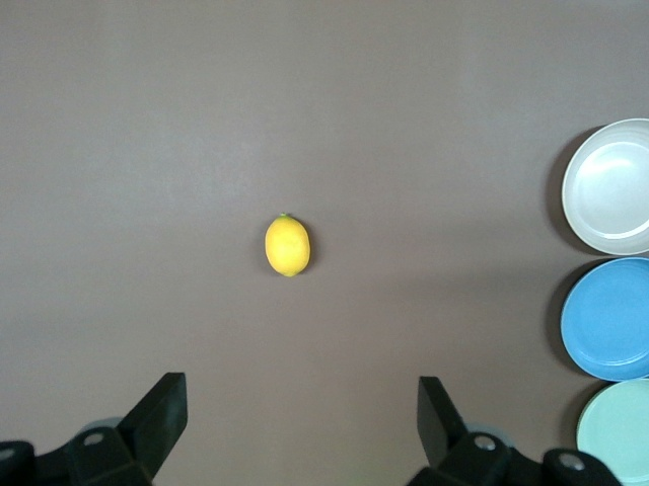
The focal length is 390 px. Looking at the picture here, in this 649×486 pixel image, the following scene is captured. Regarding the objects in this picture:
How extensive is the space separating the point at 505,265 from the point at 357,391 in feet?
0.973

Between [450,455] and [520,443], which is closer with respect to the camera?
[450,455]

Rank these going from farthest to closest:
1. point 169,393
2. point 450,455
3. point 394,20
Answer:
point 394,20
point 169,393
point 450,455

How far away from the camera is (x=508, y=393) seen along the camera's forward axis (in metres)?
0.611

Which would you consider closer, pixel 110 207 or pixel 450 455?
pixel 450 455

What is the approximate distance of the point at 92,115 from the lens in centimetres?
55.8

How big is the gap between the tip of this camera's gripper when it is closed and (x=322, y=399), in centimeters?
48.6

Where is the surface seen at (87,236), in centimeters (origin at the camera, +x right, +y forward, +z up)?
(-35.9, 58.3, 1.6)

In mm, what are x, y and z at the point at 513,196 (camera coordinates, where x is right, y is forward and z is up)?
(270, 569, 73)

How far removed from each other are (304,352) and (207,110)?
1.263 ft

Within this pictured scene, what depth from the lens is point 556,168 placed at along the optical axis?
56.2 centimetres

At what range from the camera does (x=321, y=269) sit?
587mm

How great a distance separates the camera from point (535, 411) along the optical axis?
61.5 cm

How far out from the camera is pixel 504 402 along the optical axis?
61.3cm

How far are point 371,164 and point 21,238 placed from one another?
1.750 feet

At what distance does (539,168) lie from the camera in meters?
0.563

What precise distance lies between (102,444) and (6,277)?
648mm

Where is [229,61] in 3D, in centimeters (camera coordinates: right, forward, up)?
(-13.7, 54.6, 26.0)

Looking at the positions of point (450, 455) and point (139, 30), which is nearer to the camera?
point (450, 455)

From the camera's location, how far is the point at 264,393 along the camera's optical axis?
61.6cm

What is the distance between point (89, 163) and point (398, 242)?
0.465 meters

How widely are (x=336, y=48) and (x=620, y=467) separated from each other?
0.769m

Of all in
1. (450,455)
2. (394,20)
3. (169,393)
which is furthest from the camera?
(394,20)

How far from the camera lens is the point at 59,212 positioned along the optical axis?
578mm

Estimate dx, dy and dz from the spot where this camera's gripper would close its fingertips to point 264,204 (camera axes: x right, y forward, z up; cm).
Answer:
(-8.2, 40.9, 12.6)

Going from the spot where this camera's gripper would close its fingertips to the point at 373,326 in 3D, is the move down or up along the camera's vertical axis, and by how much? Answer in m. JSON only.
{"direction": "down", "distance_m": 0.058}

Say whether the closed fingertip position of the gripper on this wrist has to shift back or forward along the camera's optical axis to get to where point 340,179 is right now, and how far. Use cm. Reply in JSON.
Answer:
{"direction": "forward", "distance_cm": 40.3}
